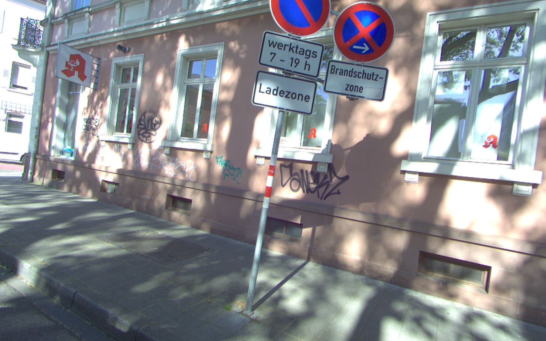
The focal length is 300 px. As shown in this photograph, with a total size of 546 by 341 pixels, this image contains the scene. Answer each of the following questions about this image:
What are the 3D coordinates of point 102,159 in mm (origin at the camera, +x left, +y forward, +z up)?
(4504, 7899, 276)

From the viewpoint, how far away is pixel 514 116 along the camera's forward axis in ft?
13.2

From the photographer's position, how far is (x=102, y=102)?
26.5ft

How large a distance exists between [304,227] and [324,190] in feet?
2.16

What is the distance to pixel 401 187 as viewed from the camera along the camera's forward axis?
4104mm

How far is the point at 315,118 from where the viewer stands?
118 inches

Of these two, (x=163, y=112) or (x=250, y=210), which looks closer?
(x=250, y=210)

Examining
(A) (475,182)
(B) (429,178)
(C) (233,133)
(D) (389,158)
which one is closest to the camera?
(A) (475,182)

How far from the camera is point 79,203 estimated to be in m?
7.21

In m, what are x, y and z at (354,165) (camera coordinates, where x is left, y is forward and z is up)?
(-1.23, 4.46, 0.07)

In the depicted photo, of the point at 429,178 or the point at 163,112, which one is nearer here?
the point at 429,178

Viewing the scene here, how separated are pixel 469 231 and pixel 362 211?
4.35ft

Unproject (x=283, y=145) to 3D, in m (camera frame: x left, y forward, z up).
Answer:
(-0.19, 5.29, 0.43)

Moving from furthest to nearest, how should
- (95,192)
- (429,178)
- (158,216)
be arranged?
(95,192), (158,216), (429,178)

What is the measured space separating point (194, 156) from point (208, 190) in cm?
84

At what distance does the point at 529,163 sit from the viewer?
3.43m

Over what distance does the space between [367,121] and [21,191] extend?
9.03m

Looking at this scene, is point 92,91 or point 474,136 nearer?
point 474,136

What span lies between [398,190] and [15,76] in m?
29.3

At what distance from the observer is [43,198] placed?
739 centimetres

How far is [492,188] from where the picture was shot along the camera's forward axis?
140 inches

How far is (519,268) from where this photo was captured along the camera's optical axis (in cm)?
332

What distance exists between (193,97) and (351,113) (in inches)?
157
